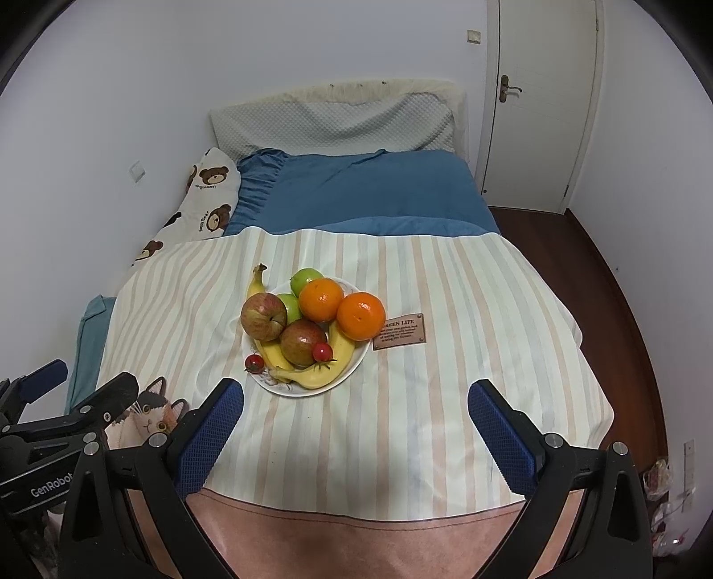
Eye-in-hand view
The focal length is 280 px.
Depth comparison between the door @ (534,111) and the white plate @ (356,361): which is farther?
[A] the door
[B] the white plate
A
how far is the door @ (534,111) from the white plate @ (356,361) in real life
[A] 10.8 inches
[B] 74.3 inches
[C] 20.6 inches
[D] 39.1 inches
B
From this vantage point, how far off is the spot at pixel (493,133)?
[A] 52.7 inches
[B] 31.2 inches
A
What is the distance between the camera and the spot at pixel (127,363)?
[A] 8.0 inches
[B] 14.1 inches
B
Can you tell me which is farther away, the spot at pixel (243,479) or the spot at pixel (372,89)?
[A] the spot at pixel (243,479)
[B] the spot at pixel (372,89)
B
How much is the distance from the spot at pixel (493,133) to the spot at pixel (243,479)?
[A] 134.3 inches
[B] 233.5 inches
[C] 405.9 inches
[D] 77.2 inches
D
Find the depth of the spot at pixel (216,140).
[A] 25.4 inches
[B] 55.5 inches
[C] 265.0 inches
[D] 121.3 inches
B
